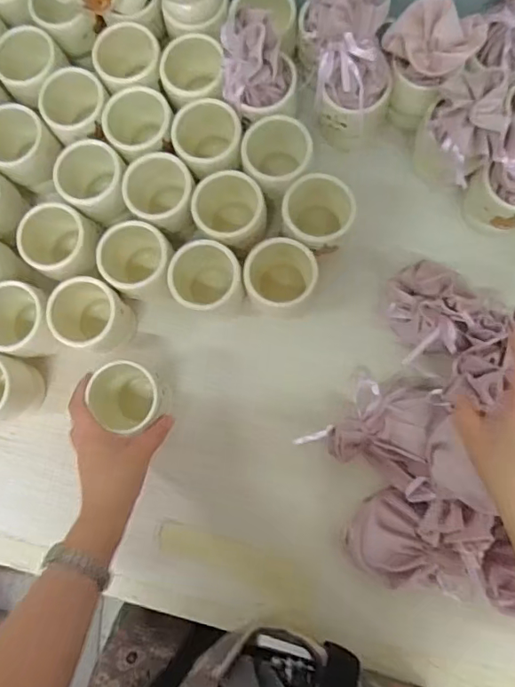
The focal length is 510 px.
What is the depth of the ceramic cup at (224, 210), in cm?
55.5
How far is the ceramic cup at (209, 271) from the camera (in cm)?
55.1
